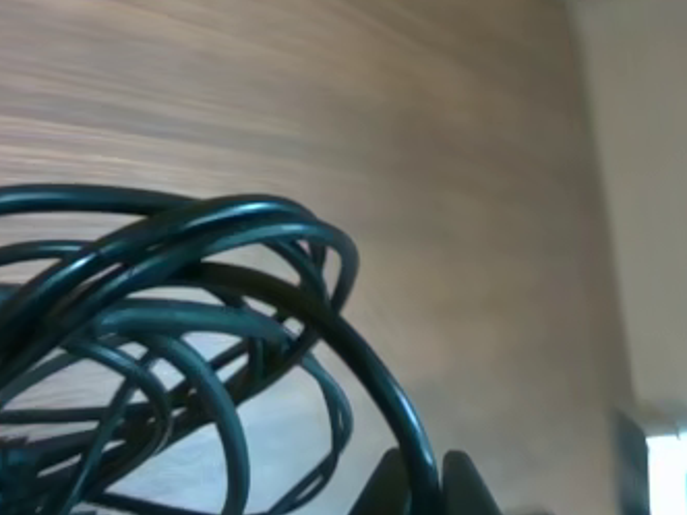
(1) Report the depth difference of the spot at 375,36 with respect to the spot at 303,178.
Solution: The spot at 375,36 sits 73 mm further back.
(2) Distance from the spot at 385,120 to the spot at 367,462?
Solution: Roughly 237 mm in a straight line.
(3) what depth is the spot at 574,439 at
Solution: 647 mm from the camera.
(4) The spot at 367,462 nearer to the lens than the spot at 139,166? Reply YES or NO.
Solution: NO
